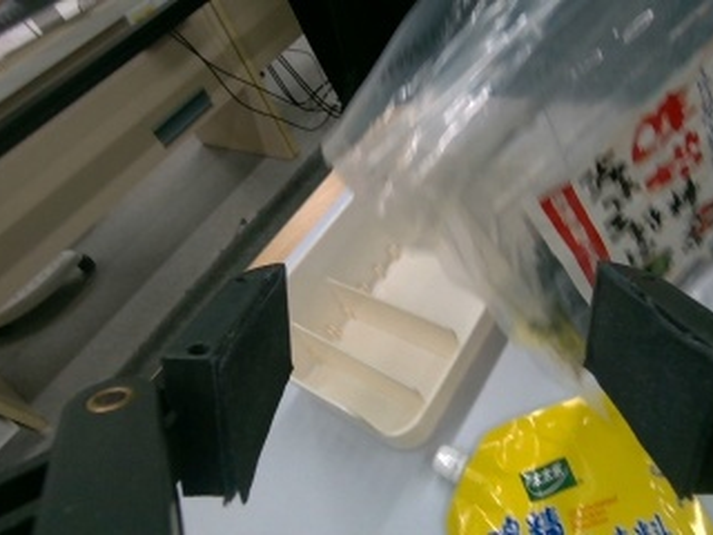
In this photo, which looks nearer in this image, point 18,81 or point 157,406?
point 157,406

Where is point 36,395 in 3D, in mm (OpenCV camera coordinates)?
(-932, 376, 1477)

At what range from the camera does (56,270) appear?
5.575 ft

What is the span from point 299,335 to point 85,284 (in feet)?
5.36

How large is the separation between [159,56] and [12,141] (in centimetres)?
60.7

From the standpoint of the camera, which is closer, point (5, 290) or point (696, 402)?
point (696, 402)

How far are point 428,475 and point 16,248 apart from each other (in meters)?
1.28

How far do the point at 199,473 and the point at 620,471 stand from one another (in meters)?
0.30

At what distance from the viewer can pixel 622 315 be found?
8.7 cm

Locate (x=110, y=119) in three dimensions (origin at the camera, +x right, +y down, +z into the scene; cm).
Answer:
(-65.4, -39.6, 133.5)

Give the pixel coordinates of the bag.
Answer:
(631, 143)

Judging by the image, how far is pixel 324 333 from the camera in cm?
42.7

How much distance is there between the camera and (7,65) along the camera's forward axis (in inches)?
45.39

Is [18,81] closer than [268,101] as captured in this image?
Yes

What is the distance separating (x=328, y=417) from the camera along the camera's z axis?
1.308 feet

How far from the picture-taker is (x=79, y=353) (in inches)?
60.46

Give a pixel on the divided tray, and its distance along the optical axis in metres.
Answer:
(386, 344), 0.415 metres

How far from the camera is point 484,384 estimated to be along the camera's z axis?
14.50 inches

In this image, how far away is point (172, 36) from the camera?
4.558 feet
